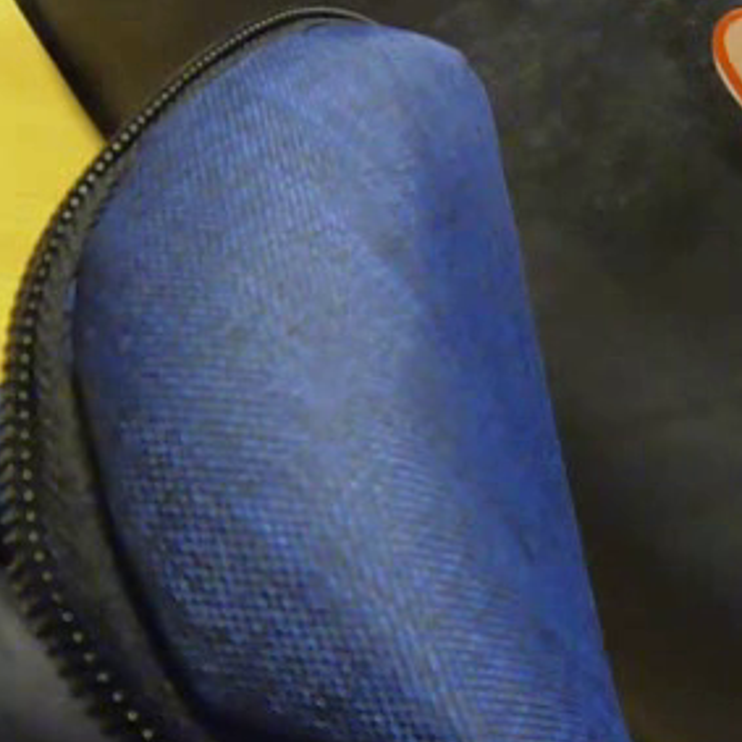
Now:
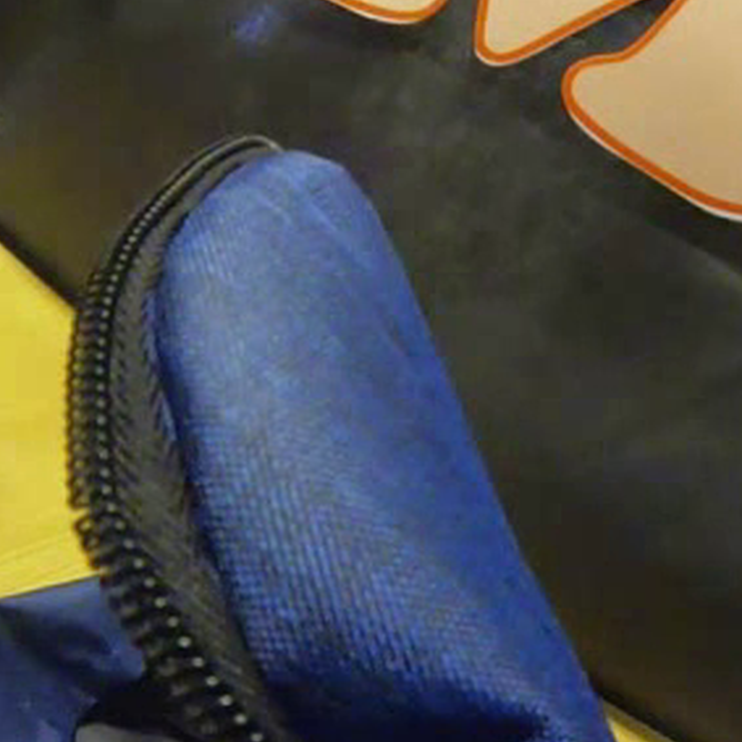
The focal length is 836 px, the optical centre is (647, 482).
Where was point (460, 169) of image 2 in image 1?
[575, 84]
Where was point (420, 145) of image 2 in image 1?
[541, 48]
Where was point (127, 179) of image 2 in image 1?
[207, 11]
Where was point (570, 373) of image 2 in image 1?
[626, 336]
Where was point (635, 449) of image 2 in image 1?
[670, 433]
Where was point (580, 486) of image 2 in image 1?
[598, 458]
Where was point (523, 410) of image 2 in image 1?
[562, 362]
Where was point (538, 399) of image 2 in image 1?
[583, 355]
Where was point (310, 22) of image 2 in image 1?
out of view
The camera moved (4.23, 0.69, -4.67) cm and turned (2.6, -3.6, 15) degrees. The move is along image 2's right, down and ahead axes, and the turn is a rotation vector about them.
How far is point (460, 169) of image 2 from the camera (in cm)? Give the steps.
In image 1: (575, 84)
Lens distortion: too large to triangulate
Estimated depth ≈ 46.4 cm
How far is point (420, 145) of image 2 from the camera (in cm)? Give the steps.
In image 1: (541, 48)
Lens distortion: too large to triangulate
Estimated depth ≈ 46.1 cm
